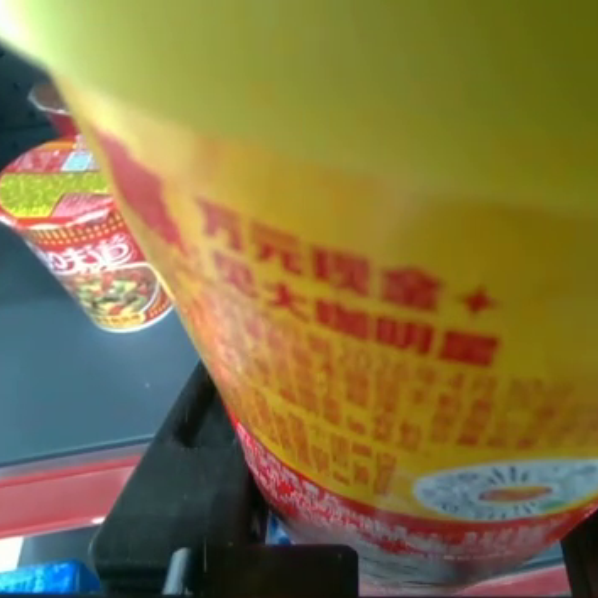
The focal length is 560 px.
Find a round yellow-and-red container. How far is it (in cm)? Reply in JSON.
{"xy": [49, 196], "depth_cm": 29.9}
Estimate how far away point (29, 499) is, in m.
0.312
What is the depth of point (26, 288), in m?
0.403
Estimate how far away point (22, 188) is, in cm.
30.4
